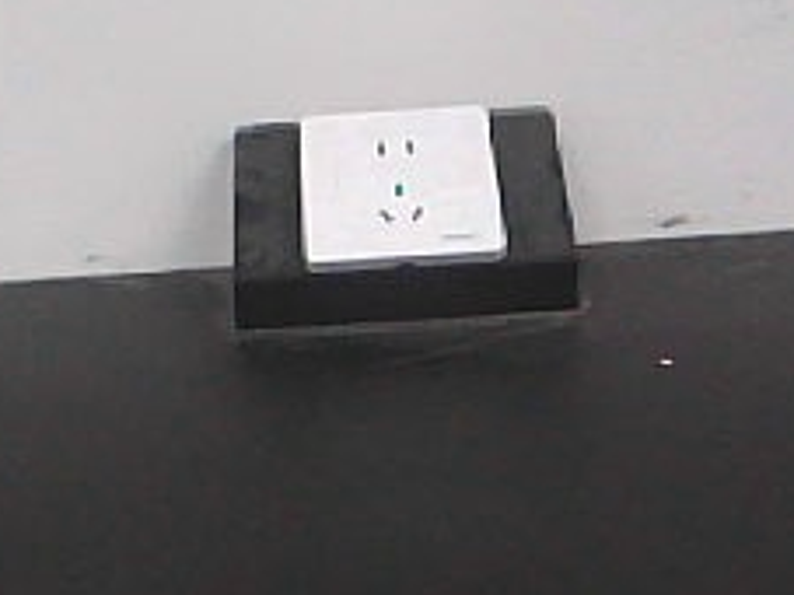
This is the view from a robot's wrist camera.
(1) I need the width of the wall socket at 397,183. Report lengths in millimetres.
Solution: About 84 mm.
